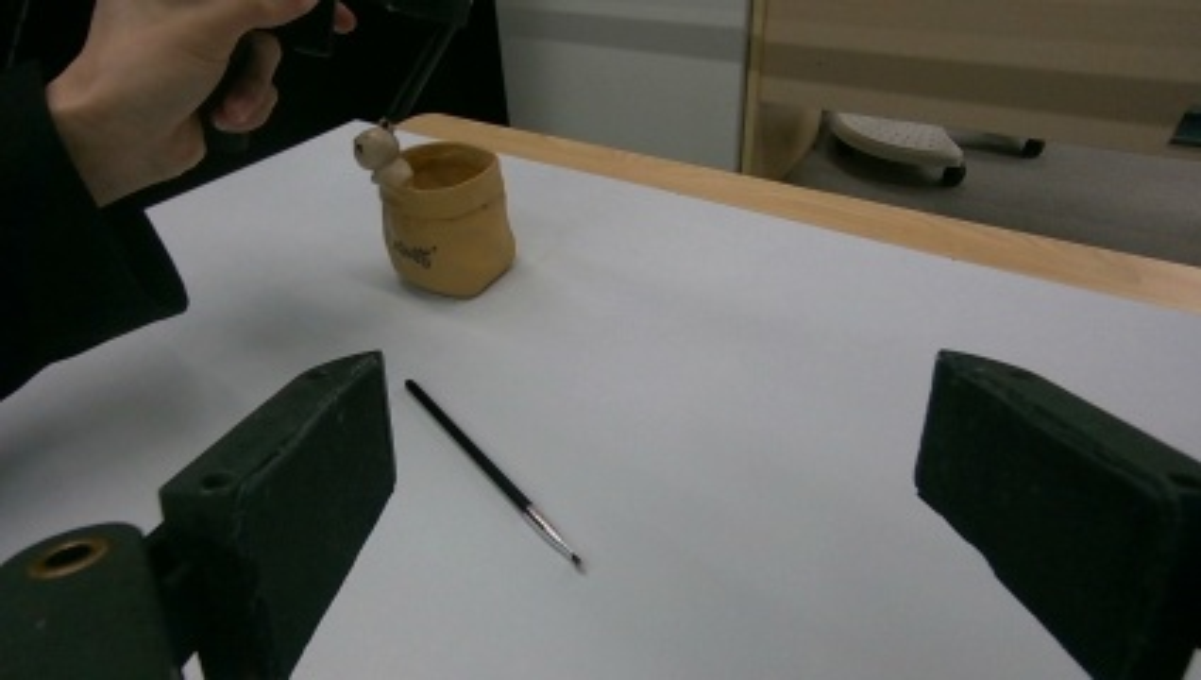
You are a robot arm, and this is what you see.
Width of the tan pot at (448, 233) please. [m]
roughly 0.075 meters
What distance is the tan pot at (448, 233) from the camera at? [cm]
36.6 centimeters, roughly.
